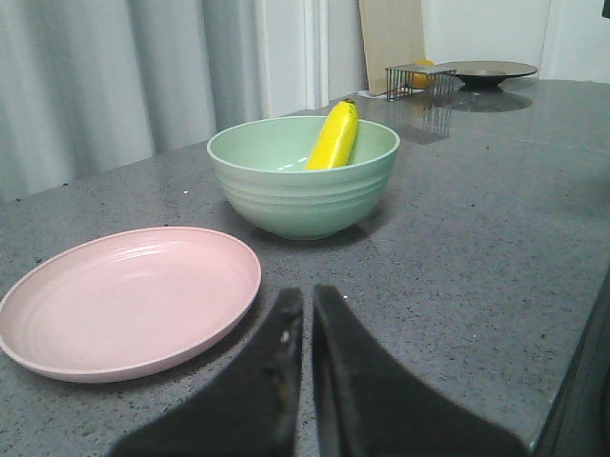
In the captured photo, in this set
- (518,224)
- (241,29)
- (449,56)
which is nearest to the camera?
(518,224)

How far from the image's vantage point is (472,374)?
1.042 feet

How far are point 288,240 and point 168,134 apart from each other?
424 mm

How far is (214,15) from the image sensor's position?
0.83 metres

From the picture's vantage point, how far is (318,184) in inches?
15.77

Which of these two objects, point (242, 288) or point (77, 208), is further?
point (77, 208)

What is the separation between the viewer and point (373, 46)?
1.10 metres

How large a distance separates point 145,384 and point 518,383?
0.24 m

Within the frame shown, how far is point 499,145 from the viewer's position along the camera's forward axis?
2.501ft

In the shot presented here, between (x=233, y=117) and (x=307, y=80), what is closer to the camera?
(x=233, y=117)

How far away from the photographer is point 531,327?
35.9 cm

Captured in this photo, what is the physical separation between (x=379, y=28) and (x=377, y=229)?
0.76 m

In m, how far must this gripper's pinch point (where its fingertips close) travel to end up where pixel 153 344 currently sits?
0.26

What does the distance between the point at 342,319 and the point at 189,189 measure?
22.14 inches

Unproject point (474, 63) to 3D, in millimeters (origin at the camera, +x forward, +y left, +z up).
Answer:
(1253, -446, 387)

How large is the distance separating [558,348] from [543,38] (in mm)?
1085

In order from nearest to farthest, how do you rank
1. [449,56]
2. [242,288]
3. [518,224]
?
[242,288] < [518,224] < [449,56]

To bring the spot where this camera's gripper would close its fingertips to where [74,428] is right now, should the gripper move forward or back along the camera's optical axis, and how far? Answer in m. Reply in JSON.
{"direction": "forward", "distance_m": 0.165}

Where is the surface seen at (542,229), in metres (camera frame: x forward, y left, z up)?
(0.497, -0.249, -0.022)

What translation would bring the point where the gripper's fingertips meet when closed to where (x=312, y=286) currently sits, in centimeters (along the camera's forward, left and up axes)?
(29.8, -0.6, -3.5)

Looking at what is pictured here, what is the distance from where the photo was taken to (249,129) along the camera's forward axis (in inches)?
21.63

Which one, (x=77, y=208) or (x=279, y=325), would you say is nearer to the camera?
(x=279, y=325)

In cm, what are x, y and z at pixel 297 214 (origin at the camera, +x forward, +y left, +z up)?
(42.2, 0.7, -0.5)

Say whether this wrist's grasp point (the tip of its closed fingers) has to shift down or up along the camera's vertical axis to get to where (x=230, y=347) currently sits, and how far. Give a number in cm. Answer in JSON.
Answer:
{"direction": "down", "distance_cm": 6.8}

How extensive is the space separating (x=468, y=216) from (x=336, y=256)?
17.6 centimetres

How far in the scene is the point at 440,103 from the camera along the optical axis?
104.4 centimetres

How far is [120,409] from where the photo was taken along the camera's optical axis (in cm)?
29.4
